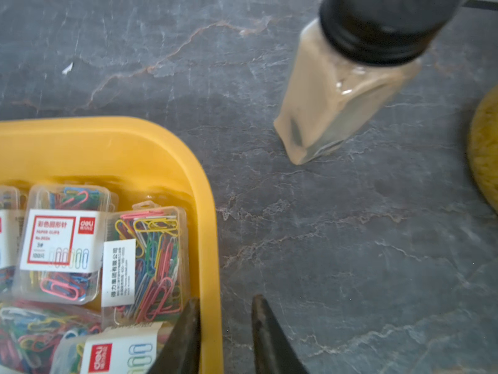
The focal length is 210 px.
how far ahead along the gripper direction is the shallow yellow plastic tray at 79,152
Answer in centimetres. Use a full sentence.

Along the gripper's pointing direction, the shallow yellow plastic tray at 79,152 lies ahead of the fingertips by 5.2 centimetres.

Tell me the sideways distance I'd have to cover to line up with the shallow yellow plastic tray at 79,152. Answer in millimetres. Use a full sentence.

Seen from the wrist camera, the shallow yellow plastic tray at 79,152 is offset from the fingertips by 86 millimetres to the left.

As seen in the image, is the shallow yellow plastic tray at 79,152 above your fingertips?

Yes.

